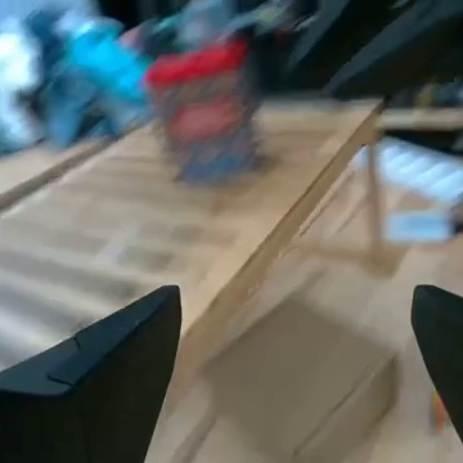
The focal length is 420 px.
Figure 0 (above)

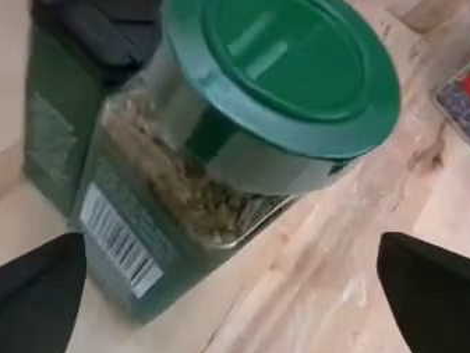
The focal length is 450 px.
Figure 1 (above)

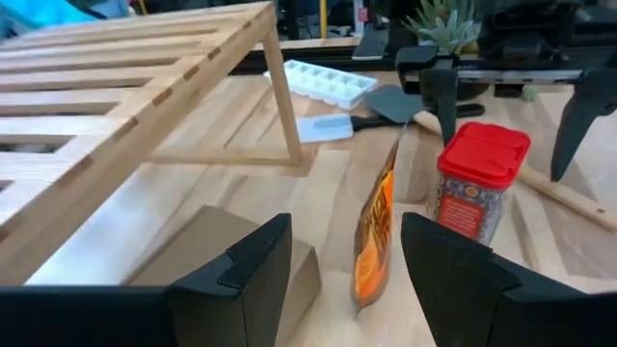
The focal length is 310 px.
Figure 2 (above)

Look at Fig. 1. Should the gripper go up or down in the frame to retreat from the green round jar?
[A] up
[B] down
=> B
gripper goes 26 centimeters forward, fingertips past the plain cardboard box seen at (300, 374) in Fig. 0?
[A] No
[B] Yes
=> B
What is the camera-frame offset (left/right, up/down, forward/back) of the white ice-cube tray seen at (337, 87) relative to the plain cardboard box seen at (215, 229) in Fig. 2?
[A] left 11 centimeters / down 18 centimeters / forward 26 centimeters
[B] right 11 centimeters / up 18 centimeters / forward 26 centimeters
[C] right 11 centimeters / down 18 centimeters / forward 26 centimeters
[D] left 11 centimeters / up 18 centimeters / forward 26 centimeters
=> B
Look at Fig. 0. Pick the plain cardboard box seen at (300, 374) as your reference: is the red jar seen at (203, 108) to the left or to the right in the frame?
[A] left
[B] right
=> A
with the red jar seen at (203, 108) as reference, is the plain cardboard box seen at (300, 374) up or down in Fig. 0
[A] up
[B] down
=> B
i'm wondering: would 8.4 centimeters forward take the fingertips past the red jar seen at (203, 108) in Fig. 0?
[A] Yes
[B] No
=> B
